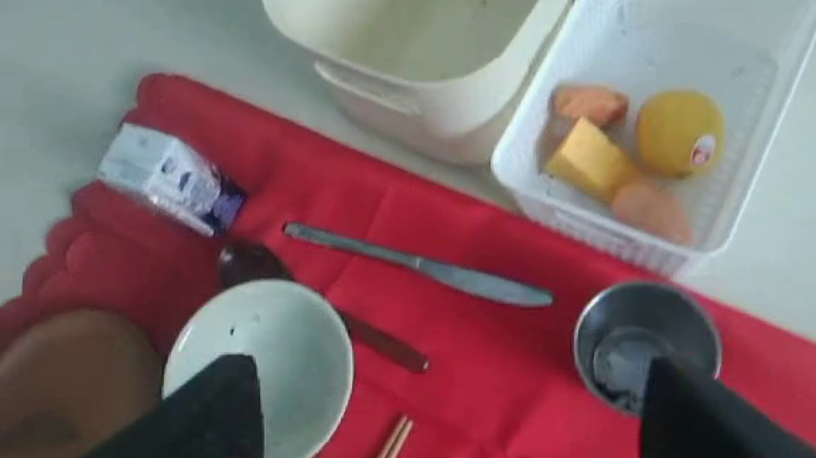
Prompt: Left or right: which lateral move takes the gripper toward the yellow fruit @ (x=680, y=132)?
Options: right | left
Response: right

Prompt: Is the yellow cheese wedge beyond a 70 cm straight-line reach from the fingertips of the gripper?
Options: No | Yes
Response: No

